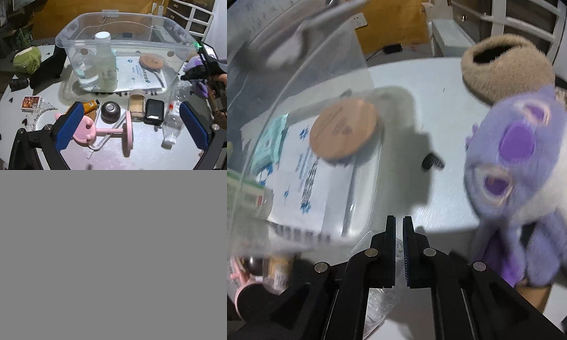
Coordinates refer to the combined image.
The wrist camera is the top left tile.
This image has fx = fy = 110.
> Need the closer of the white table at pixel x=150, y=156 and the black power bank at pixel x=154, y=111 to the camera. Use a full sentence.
Between the white table at pixel x=150, y=156 and the black power bank at pixel x=154, y=111, the one that comes first in depth is the white table.
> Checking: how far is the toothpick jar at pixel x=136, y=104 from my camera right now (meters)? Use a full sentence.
From the viewpoint of this photo, the toothpick jar at pixel x=136, y=104 is 0.318 meters away.
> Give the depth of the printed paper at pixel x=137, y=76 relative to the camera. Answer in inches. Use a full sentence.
The printed paper at pixel x=137, y=76 is at a depth of 13.1 inches.
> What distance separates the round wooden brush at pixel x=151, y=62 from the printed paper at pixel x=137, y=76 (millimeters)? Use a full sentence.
From the round wooden brush at pixel x=151, y=62 to the printed paper at pixel x=137, y=76 it is 66 millimeters.
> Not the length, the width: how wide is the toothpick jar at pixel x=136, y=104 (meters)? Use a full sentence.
In reality, the toothpick jar at pixel x=136, y=104 is 0.048 meters wide.
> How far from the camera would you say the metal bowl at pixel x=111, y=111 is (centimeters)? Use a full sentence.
The metal bowl at pixel x=111, y=111 lies at roughly 28.4 centimeters from the camera.
